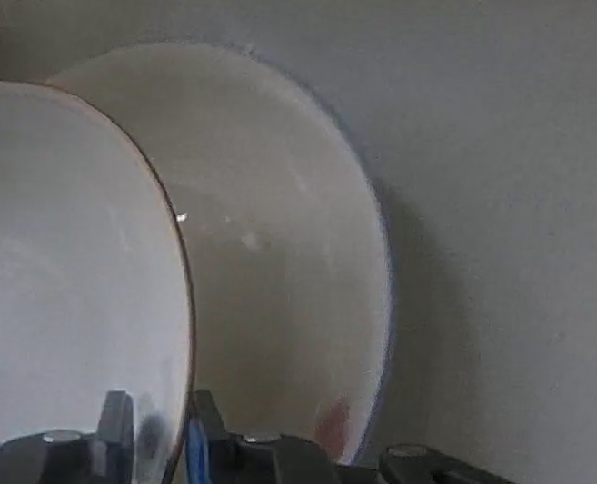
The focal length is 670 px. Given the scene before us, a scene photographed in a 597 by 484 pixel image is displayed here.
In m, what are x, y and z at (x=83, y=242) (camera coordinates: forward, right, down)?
(0.166, -0.055, 0.000)

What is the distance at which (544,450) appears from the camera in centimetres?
17.5

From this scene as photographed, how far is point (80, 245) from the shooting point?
0.167 metres

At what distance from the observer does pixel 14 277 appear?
179 millimetres

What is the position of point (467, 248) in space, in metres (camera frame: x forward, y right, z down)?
(0.202, 0.052, 0.002)

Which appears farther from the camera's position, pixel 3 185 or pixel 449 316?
pixel 449 316

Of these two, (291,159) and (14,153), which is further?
(291,159)

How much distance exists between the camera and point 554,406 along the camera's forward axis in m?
0.178

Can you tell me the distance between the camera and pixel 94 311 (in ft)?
0.540

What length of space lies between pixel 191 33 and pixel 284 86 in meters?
0.094

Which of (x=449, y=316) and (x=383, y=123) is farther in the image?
(x=383, y=123)

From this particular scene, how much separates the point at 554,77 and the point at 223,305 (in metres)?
0.134

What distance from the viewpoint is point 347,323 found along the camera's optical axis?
0.181m

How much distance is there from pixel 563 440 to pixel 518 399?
19mm

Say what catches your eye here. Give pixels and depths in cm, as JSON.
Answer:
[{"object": "white leaf-patterned plate", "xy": [4, 265], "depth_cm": 18.0}]

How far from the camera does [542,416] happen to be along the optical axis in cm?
17.9

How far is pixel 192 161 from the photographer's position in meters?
0.229

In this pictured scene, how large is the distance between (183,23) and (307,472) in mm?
231
